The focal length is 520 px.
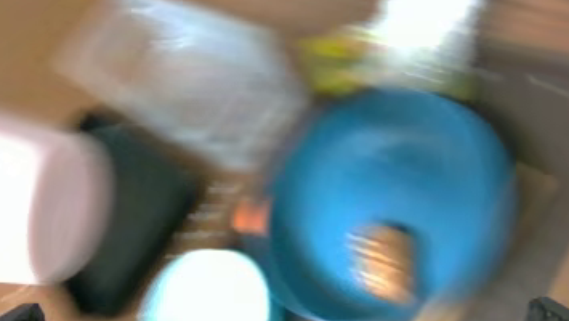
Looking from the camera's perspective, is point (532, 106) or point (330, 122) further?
point (330, 122)

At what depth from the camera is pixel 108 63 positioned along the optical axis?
71.4 cm

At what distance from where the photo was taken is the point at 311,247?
1.519 ft

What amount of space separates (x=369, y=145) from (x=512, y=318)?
187mm

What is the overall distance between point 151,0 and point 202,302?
382mm

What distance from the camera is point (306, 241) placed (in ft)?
1.53

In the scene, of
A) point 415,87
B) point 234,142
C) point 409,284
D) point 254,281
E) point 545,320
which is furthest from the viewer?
point 234,142

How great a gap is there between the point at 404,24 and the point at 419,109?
76mm

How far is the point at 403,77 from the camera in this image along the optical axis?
468mm

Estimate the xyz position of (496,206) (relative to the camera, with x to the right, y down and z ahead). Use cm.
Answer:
(14.8, 3.2, 36.5)

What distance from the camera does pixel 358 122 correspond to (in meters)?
0.47

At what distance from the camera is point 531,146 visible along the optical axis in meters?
0.41

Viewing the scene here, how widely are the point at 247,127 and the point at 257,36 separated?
0.301 ft

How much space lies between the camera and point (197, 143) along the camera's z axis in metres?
0.51

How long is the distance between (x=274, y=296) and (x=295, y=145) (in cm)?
13.7

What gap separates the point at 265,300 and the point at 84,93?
0.53 meters

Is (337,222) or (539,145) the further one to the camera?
(337,222)

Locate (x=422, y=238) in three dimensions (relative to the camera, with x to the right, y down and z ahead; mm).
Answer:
(109, 61, 413)

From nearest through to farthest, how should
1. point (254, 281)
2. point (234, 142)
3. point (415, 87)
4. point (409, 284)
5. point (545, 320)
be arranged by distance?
point (545, 320) → point (409, 284) → point (254, 281) → point (415, 87) → point (234, 142)

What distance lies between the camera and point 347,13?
588 mm

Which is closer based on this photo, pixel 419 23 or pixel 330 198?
pixel 419 23

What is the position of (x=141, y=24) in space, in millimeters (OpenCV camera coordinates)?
(-199, -189, 723)

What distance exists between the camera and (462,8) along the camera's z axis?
453 mm
